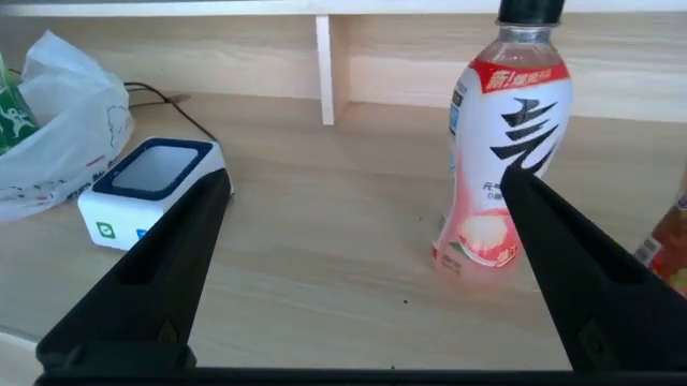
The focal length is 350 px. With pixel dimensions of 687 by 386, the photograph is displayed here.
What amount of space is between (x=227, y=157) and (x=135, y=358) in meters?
0.431

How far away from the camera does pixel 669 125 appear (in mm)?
476

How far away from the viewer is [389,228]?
337 mm

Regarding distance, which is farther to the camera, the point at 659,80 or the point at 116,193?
the point at 659,80

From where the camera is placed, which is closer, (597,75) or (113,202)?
(113,202)

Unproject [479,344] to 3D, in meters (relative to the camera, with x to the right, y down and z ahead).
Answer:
(0.092, 0.105, 0.239)

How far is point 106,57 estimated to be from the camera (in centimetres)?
69.3

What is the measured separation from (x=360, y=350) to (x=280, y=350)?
0.055 meters

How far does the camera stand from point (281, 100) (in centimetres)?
61.2

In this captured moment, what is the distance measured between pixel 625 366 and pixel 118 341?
0.094m

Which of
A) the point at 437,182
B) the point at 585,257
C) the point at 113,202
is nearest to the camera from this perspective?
the point at 585,257

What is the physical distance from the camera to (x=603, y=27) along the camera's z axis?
1.414 ft

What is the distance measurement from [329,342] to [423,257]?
4.37 inches

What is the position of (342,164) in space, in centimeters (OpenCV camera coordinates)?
(-0.2, -3.4, 43.4)

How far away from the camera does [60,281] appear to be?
299mm

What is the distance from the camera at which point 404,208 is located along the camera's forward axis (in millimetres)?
361

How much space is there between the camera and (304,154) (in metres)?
0.458

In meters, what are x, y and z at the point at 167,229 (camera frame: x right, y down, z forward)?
(-0.045, 0.010, 0.088)

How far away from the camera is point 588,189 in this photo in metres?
0.377

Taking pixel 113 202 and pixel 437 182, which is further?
pixel 437 182

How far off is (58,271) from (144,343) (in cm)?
33.5

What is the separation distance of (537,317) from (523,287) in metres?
0.026

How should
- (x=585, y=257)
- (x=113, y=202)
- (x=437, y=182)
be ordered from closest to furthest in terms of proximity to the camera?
(x=585, y=257) < (x=113, y=202) < (x=437, y=182)
